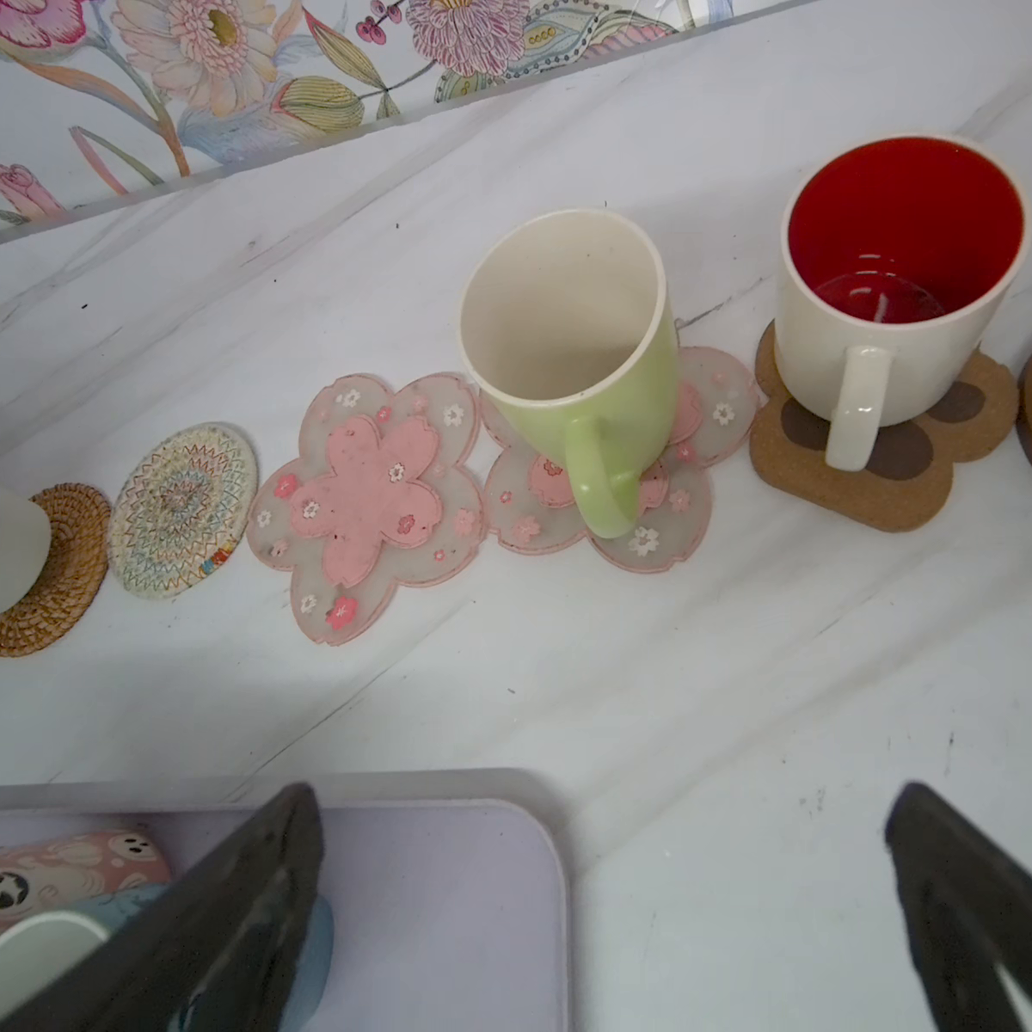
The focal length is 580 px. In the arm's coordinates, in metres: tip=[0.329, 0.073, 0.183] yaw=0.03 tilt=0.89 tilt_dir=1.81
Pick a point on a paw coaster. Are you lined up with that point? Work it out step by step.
Paw coaster: pixel (785, 455)
Spot straight below the gripper: (688, 771)
Gap right in the picture ≈ 0.055 m
Gap up in the picture ≈ 0.130 m
Picture right, in the arm's axes = (cos(yaw), sin(yaw)) = (cos(0.03), sin(0.03)) = (1.000, 0.030)
Picture up, in the arm's axes = (-sin(yaw), cos(yaw)) = (-0.030, 1.000)
Move = gap right · picture right + gap up · picture up = 0.055 · (1.000, 0.030) + 0.130 · (-0.030, 1.000) = (0.051, 0.132) m
Goal = tip + move = (0.329, 0.073) + (0.051, 0.132) = (0.380, 0.205) m
Distance to move = √(0.051² + 0.132²) = 0.142 m
Lined up (within 0.02 m)? 0.142 ≥ 0.02, so no
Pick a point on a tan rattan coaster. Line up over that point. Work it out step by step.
Tan rattan coaster: pixel (54, 571)
Spot straight below the gripper: (688, 771)
Gap right in the picture ≈ -0.397 m
Gap up in the picture ≈ 0.106 m
Picture right, in the arm's axes = (cos(yaw), sin(yaw)) = (cos(0.03), sin(0.03)) = (1.000, 0.030)
Picture up, in the arm's axes = (-sin(yaw), cos(yaw)) = (-0.030, 1.000)
Move = gap right · picture right + gap up · picture up = -0.397 · (1.000, 0.030) + 0.106 · (-0.030, 1.000) = (-0.400, 0.094) m
Goal = tip + move = (0.329, 0.073) + (-0.400, 0.094) = (-0.071, 0.167) m
Distance to move = √((-0.400)² + 0.094²) = 0.411 m
Lined up already (within 0.02 m)? 0.411 ≥ 0.02, so no
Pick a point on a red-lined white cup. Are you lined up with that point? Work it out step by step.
Red-lined white cup: pixel (894, 340)
Spot straight below the gripper: (688, 771)
Gap right in the picture ≈ 0.088 m
Gap up in the picture ≈ 0.133 m
Picture right, in the arm's axes = (cos(yaw), sin(yaw)) = (cos(0.03), sin(0.03)) = (1.000, 0.030)
Picture up, in the arm's axes = (-sin(yaw), cos(yaw)) = (-0.030, 1.000)
Move = gap right · picture right + gap up · picture up = 0.088 · (1.000, 0.030) + 0.133 · (-0.030, 1.000) = (0.084, 0.136) m
Goal = tip + move = (0.329, 0.073) + (0.084, 0.136) = (0.413, 0.209) m
Distance to move = √(0.084² + 0.136²) = 0.160 m
Lined up (within 0.02 m)? 0.160 ≥ 0.02, so no
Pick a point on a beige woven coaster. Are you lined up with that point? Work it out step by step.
Beige woven coaster: pixel (184, 509)
Spot straight below the gripper: (688, 771)
Gap right in the picture ≈ -0.303 m
Gap up in the picture ≈ 0.137 m
Picture right, in the arm's axes = (cos(yaw), sin(yaw)) = (cos(0.03), sin(0.03)) = (1.000, 0.030)
Picture up, in the arm's axes = (-sin(yaw), cos(yaw)) = (-0.030, 1.000)
Move = gap right · picture right + gap up · picture up = -0.303 · (1.000, 0.030) + 0.137 · (-0.030, 1.000) = (-0.307, 0.128) m
Goal = tip + move = (0.329, 0.073) + (-0.307, 0.128) = (0.022, 0.201) m
Distance to move = √((-0.307)² + 0.128²) = 0.333 m
Lined up (within 0.02 m)? 0.333 ≥ 0.02, so no
